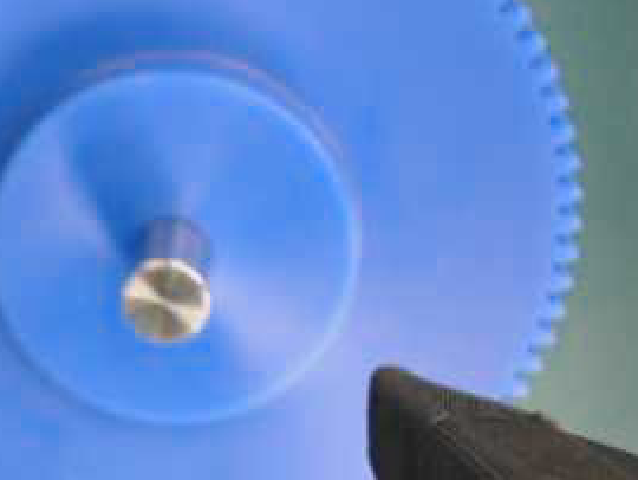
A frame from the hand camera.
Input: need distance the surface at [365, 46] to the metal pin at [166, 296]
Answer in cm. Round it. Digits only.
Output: 4
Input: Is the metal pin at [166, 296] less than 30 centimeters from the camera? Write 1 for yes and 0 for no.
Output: 1
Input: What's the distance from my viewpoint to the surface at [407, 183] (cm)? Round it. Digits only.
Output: 22
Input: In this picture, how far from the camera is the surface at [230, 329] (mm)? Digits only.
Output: 216
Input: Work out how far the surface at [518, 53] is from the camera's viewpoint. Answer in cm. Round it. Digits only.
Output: 21
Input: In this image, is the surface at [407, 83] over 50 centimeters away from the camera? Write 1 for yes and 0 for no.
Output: 0
